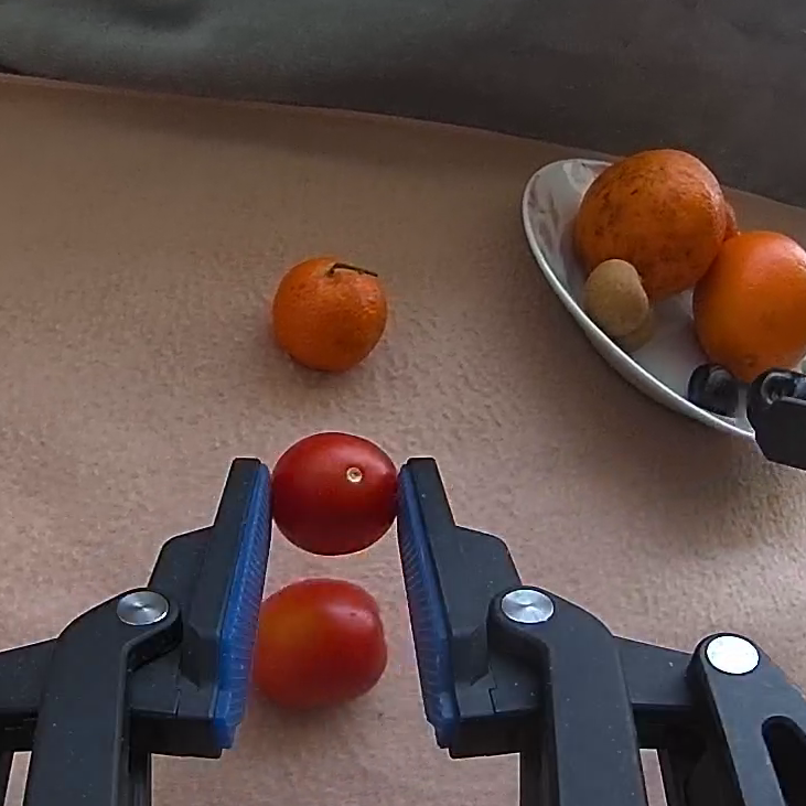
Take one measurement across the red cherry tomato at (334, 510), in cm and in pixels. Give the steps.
Actual size ≈ 2.3 cm
Edges: (334, 432), (334, 556)
Size in pixels = 556 - 432 = 124 px
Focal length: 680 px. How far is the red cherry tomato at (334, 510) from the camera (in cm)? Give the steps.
Depth = focal length · actual size / size in pixels = 680 · 2.3 / 124 = 12.6 cm
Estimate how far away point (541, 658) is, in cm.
7.1
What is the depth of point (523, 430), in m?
0.225
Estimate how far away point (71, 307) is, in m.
0.209
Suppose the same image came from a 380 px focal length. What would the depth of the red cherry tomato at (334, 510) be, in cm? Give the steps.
Depth = focal length · actual size / size in pixels = 380 · 2.3 / 124 = 7.0 cm
